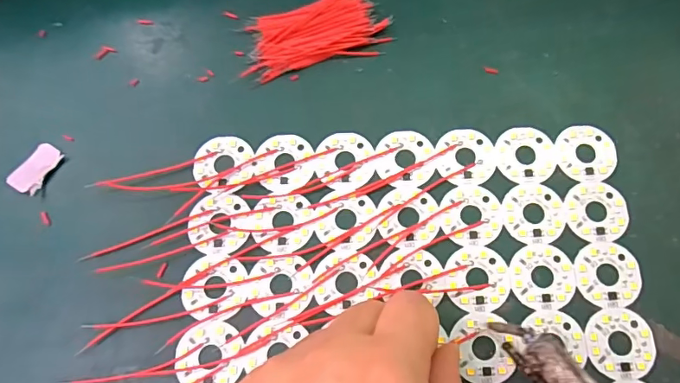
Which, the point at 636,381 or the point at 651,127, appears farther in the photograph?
the point at 651,127

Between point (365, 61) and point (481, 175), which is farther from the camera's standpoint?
point (365, 61)

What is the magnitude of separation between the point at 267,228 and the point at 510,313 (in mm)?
122

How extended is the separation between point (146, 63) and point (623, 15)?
269 millimetres

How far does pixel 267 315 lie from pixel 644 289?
0.176m

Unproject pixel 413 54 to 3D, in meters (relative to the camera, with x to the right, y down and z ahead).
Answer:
(0.041, -0.076, 0.264)

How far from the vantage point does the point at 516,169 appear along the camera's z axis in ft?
0.785

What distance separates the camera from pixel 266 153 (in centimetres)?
25.2

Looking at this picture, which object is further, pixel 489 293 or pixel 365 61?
pixel 365 61

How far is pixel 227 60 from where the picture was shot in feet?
0.885

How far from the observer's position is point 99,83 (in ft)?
0.890

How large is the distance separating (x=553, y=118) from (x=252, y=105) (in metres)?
0.160

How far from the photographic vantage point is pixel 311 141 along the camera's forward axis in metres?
0.253

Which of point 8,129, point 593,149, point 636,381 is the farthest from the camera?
point 8,129

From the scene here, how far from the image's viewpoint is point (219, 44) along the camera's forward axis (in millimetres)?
273

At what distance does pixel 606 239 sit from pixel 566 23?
12.4 centimetres

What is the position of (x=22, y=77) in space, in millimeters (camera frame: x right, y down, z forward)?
(-169, -62, 273)

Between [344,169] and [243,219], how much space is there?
2.20 inches

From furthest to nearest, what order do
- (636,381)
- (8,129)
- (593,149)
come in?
(8,129) > (593,149) > (636,381)

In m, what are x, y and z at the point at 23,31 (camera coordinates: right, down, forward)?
(-0.175, -0.089, 0.283)

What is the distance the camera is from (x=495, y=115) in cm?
24.9

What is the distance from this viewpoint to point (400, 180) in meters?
0.242

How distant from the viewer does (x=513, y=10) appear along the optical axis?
0.268m
